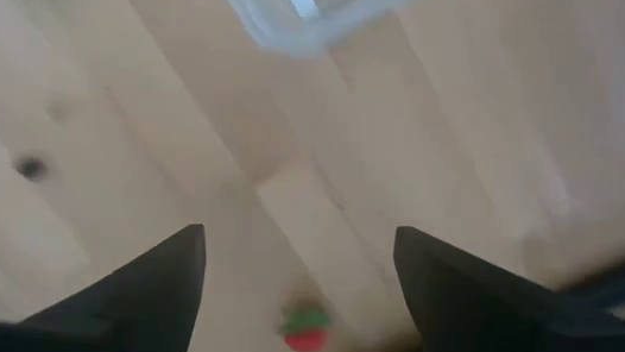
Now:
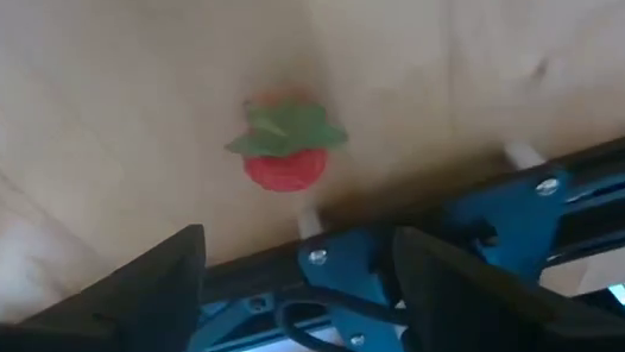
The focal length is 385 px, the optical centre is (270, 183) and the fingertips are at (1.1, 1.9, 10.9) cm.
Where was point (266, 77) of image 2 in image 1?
[289, 295]
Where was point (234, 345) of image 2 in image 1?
out of view
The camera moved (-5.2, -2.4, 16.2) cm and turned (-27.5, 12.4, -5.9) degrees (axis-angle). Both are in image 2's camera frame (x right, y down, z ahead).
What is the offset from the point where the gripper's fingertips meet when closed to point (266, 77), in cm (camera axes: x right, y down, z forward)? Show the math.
In image 1: (289, 295)
Lens distortion: small
With the camera's turn undone = (289, 295) rotated by (27.5, -12.4, 5.9) degrees = (202, 103)
Parallax in x = 202 − 266 = -64 px
Pixels from centre = 202 − 270 = -68 px
Depth = (focal length × move right − pixels from centre × move ahead) ÷ parallax = (385 × (-5.2) − (-68) × 16.2) ÷ (-64) = (-2002 − (-1101.6)) ÷ (-64) = -900.4 ÷ (-64) = 14.1 cm
Right of the camera = (x − centre x) × depth ÷ focal length = (266 − 270) × 14.1 ÷ 385 = -0.1 cm
Down from the camera = (y − centre y) × depth ÷ focal length = (77 − 183) × 14.1 ÷ 385 = -3.9 cm
From the fingertips = (right, down, depth) − fingertips = (-0.1, -3.9, 14.1) − (1.1, 1.9, 10.9) = (-1.2, -5.8, 3.2) cm
Between the fingers? no
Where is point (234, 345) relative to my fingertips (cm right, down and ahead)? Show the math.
In image 1: out of view, so can't triangulate
Depth by eye ≈ 22.7 cm
Right of the camera = (x − centre x) × depth ÷ focal length = (234 − 270) × 22.7 ÷ 385 = -2.1 cm
Down from the camera = (y − centre y) × depth ÷ focal length = (345 − 183) × 22.7 ÷ 385 = 9.6 cm
From the fingertips = (right, down, depth) − fingertips = (-2.1, 9.6, 22.7) − (1.1, 1.9, 10.9) = (-3.2, 7.7, 11.8) cm
Between the fingers? no
